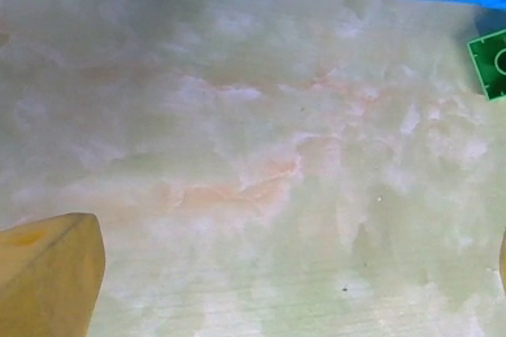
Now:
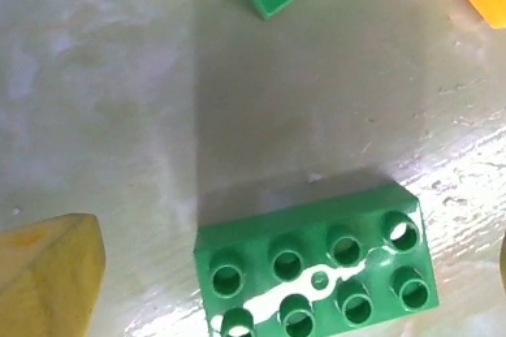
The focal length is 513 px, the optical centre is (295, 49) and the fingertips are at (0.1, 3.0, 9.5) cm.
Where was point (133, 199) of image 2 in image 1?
[440, 223]
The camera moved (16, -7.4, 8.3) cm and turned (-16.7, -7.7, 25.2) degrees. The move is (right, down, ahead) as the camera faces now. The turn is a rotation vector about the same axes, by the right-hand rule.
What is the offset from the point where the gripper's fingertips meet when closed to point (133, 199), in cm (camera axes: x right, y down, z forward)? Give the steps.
Match in image 1: (440, 223)
Lens distortion: small
Corrected for the turn = (440, 223) rotated by (16.7, 7.7, -25.2) degrees = (540, -17)
Parallax in x = 540 - 133 = 407 px
Pixels from centre = 540 - 295 = 245 px
Depth = (focal length · move right - pixels from centre · move ahead) / parallax = (513 · 16 - 245 · 8.3) / 407 = (8208 - 2033.5) / 407 = 6174.5 / 407 = 15.2 cm
Right of the camera = (x - centre x) · depth / focal length = (133 - 295) · 15.2 / 513 = -4.8 cm
Down from the camera = (y - centre y) · depth / focal length = (199 - 49) · 15.2 / 513 = 4.4 cm
From the fingertips = (right, down, depth) - fingertips = (-4.8, 4.4, 15.2) - (0.1, 3.0, 9.5) = (-4.9, 1.4, 5.7) cm
Is that point where the fingertips would close? no
